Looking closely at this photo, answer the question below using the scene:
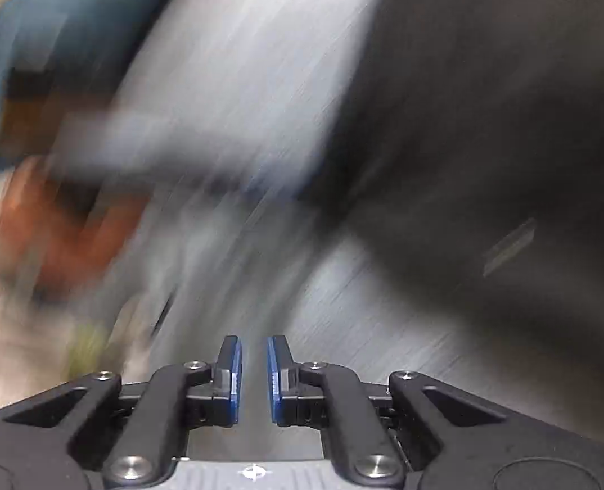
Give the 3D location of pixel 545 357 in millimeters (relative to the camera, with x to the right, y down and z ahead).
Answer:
(102, 45, 148)

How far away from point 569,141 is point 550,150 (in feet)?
0.035

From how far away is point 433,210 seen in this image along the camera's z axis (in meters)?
0.215

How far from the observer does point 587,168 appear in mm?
146

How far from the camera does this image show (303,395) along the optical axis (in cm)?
9.3

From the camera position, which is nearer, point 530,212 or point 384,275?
point 530,212

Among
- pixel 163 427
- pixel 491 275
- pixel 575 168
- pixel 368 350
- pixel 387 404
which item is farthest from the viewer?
pixel 368 350

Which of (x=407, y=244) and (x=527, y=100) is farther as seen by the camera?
(x=407, y=244)

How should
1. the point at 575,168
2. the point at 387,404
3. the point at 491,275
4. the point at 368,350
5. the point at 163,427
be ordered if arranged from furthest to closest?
the point at 368,350 > the point at 491,275 > the point at 575,168 > the point at 387,404 > the point at 163,427

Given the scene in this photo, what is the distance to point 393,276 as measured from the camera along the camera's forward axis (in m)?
0.229

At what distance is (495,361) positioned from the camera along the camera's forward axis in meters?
0.168

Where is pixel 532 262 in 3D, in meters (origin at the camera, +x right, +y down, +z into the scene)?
(0.102, 0.007, 0.165)

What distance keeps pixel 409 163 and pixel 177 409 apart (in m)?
0.197

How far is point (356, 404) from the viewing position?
0.080 m

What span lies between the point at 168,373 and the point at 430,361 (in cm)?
14.5

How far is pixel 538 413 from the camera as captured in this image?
5.57 inches

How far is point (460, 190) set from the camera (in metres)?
0.202

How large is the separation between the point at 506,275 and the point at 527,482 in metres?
0.138

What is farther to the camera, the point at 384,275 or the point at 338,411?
the point at 384,275

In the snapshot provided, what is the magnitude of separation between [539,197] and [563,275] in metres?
0.036

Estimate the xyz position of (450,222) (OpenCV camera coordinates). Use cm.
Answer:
(7.6, -1.2, 20.6)

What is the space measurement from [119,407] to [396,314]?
0.548ft

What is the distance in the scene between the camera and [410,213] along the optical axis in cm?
22.9
